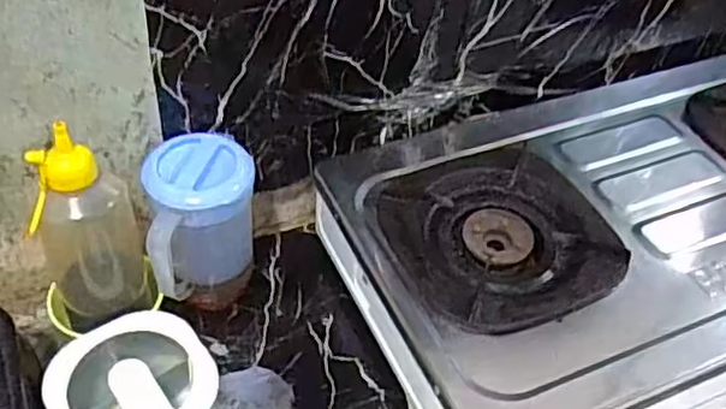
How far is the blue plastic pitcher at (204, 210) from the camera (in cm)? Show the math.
Edges: (202, 133), (202, 309)
Real size ≈ 18.2 cm
Size in pixels = 309 - 133 = 176 px
Focal length ≈ 730 px
Depth = focal length · real size / size in pixels = 730 · 18.2 / 176 = 75.5 cm
